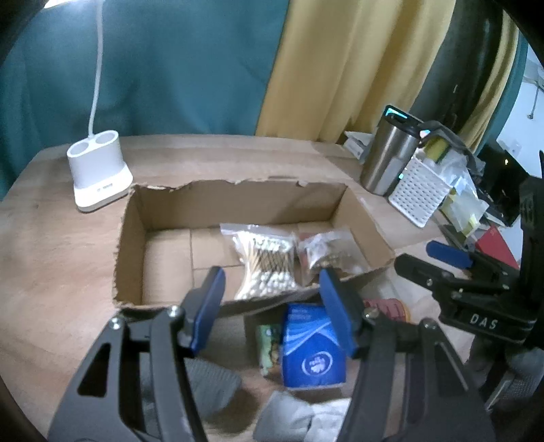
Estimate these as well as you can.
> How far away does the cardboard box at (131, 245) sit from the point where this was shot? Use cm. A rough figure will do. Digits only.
16
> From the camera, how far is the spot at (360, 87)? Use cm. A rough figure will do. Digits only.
41
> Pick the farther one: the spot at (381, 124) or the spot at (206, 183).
spot at (381, 124)
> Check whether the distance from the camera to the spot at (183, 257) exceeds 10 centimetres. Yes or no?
Yes.
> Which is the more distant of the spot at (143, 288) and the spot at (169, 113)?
spot at (169, 113)
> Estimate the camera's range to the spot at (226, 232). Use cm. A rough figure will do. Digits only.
21
